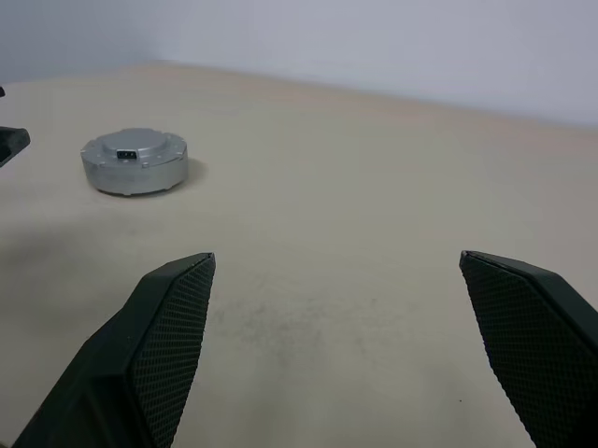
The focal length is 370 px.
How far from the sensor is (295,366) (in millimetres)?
178

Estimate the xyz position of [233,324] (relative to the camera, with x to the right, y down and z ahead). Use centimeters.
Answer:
(-3.3, 5.4, 19.9)

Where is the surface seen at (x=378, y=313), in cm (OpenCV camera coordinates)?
(4.7, 5.0, 20.6)

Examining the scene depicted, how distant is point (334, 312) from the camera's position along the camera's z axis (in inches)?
8.18

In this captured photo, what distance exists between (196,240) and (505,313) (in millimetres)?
211

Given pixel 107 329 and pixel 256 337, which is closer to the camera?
pixel 107 329

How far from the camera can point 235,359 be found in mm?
180

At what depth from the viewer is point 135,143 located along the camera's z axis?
301 mm

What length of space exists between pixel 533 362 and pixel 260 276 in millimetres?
172

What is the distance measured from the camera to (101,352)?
60 millimetres

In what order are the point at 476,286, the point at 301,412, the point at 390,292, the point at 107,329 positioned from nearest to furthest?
the point at 107,329, the point at 476,286, the point at 301,412, the point at 390,292

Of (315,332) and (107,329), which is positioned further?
(315,332)

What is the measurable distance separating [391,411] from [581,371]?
0.11m

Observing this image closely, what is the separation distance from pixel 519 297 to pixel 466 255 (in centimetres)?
2.3

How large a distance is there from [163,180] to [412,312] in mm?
217

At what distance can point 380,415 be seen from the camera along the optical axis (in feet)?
0.50

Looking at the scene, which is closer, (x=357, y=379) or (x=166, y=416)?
(x=166, y=416)

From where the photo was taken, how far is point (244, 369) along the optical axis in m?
0.18

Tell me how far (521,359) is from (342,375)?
10.8 cm

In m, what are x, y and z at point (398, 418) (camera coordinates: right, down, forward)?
(0.043, 0.080, 0.150)

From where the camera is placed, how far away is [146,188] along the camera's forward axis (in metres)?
0.30

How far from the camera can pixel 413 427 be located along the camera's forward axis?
5.74 inches

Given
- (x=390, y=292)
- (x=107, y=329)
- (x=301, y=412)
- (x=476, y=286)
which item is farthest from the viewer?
(x=390, y=292)
